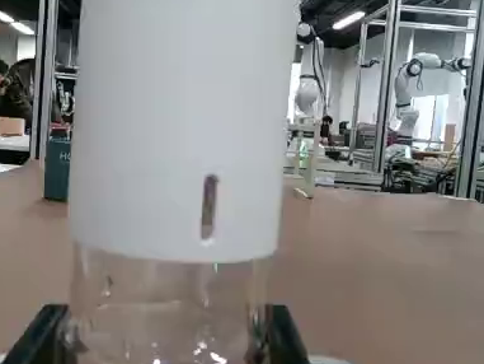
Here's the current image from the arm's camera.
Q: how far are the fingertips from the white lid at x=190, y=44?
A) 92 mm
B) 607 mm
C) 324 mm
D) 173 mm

A

